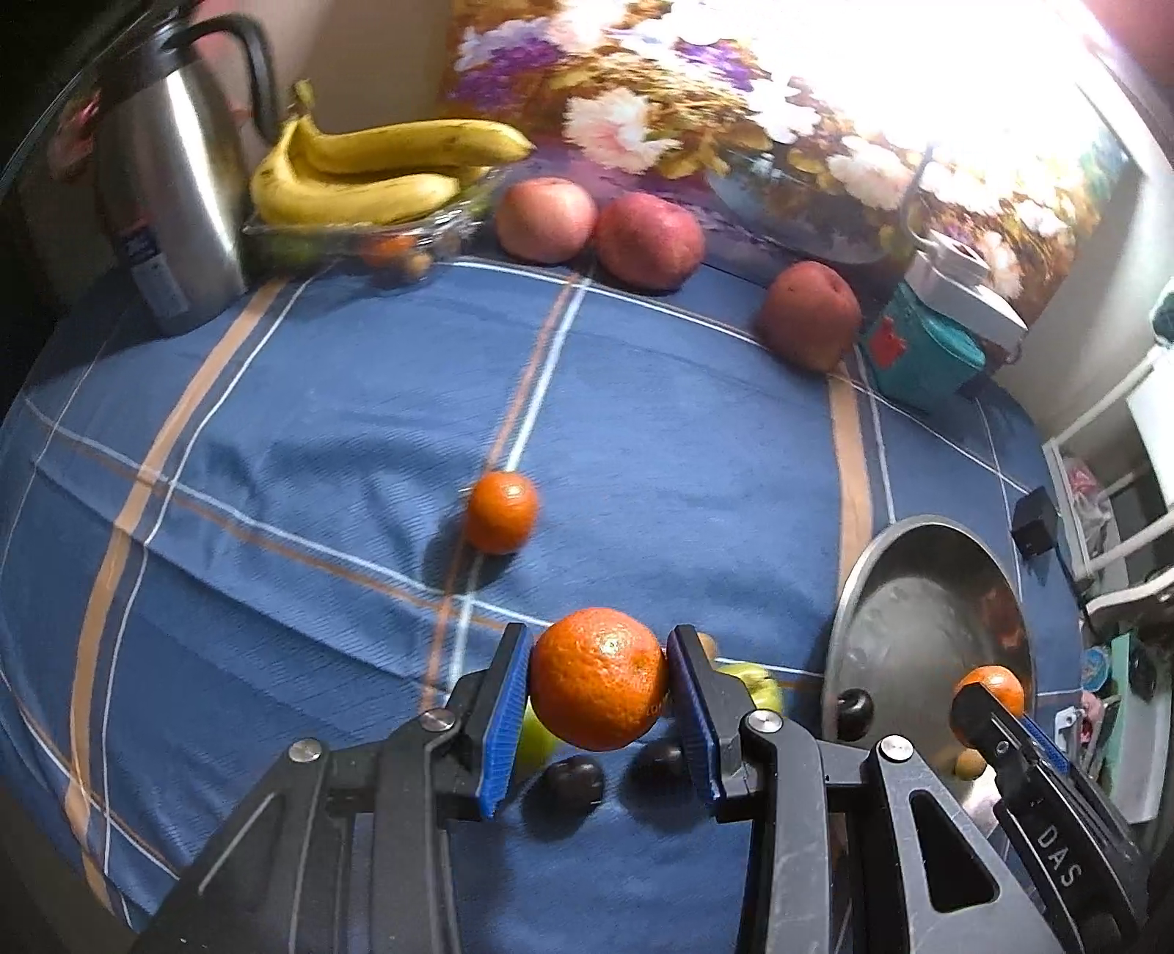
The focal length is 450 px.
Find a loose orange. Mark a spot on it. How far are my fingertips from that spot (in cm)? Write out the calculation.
Where the fingertips would meet: at (593, 633), depth ≈ 13.1 cm
Loose orange: at (501, 512), depth ≈ 18.2 cm
Forward = object depth - fingertip depth = 18.2 - 13.1 = 5.1 cm
Right of the fingertips ≈ -3.8 cm
Down from the fingertips ≈ -3.6 cm
Total distance = sqrt(forward^2 + right^2 + down^2) = sqrt(5.1^2 + (-3.8)^2 + (-3.6)^2) = 7.3 cm
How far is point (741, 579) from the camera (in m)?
0.219
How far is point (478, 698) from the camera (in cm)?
8.3
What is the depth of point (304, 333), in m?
0.235
